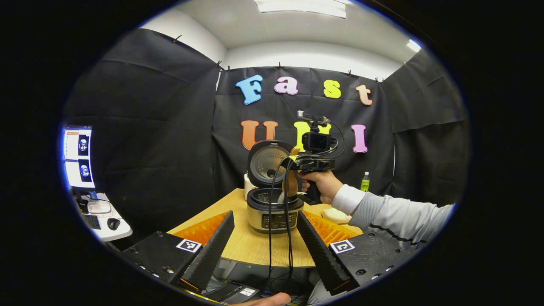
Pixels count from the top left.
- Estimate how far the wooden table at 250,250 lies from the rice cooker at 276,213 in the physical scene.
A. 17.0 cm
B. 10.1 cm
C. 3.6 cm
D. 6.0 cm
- A
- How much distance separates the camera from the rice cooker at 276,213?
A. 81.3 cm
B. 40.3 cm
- B
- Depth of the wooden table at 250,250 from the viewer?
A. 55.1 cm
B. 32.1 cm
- B
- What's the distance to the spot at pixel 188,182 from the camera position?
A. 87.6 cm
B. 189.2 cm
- A
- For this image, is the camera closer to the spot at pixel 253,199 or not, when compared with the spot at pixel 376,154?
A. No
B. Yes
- B
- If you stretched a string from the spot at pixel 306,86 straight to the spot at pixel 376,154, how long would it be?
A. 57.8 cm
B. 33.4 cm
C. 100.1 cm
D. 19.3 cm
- C
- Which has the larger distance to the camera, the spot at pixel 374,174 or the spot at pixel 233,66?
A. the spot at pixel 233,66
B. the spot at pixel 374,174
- A
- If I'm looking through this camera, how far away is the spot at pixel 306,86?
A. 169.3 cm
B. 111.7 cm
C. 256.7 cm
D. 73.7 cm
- B
